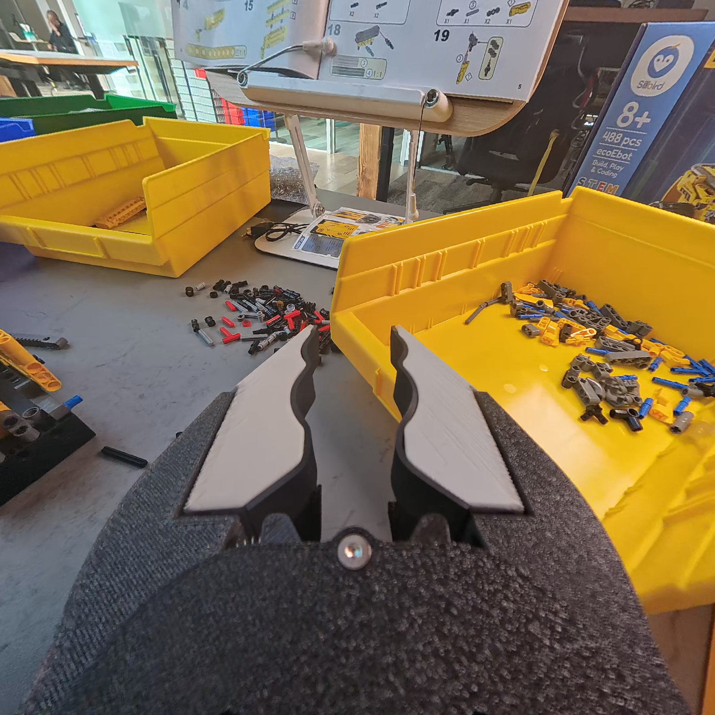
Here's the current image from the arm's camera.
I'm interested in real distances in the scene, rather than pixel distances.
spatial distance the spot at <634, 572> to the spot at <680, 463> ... 10.3cm
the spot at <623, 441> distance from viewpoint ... 21.1cm
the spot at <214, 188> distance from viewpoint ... 35.7cm
